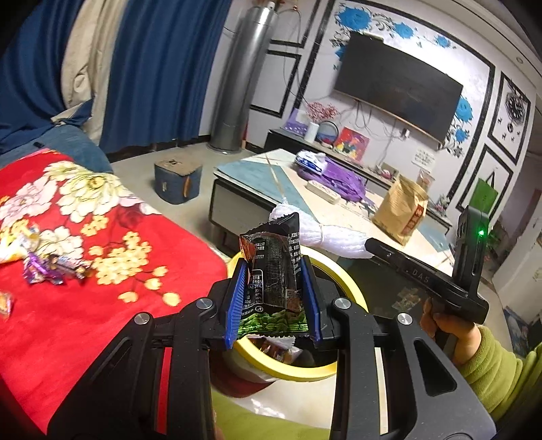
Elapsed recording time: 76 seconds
From where the camera stands, is the red floral blanket @ (101, 304) or the surface at (250, 253) closer?
the surface at (250, 253)

Determine whether the surface at (402, 127) is positioned farther from the camera than the dark snack wrapper @ (274, 270). (Y/N)
Y

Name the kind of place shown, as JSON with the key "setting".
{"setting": "indoor living space"}

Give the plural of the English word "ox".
Oxen

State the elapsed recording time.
76 seconds

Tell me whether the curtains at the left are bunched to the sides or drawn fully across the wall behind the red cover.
Bunched to the sides

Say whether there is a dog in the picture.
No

